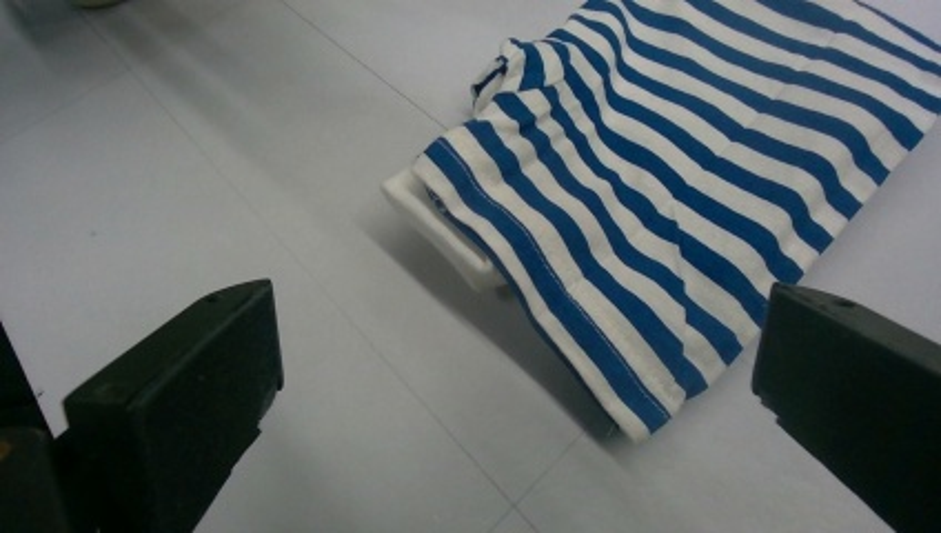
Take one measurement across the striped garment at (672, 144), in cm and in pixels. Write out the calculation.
Physical span ≈ 13.7 cm
Edges: (547, 36), (809, 262)
Span in pixels = sqrt((809 - 547)^2 + (262 - 36)^2) = 346 px
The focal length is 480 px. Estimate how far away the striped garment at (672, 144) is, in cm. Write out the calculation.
Distance = focal length * physical span / span in pixels = 480 * 13.7 / 346 = 19.0 cm
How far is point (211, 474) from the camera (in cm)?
6.9
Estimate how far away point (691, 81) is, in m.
0.208
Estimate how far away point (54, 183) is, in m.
0.235
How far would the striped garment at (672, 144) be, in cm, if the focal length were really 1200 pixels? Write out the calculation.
Distance = focal length * physical span / span in pixels = 1200 * 13.7 / 346 = 47.5 cm
